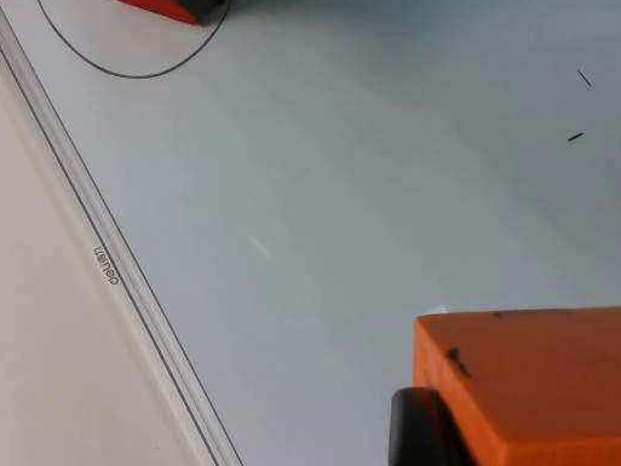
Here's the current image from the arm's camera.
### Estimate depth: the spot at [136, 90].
41.4 centimeters

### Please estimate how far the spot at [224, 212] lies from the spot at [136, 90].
8.7 centimeters

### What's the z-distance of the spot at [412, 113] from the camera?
42.8 centimeters

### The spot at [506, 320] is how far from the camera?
13.6 centimeters

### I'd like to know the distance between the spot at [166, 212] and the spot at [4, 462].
14.0 centimeters

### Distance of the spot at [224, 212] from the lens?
39.5 centimeters

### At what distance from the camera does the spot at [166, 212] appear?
39.2 centimeters

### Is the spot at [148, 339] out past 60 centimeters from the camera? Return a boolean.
false

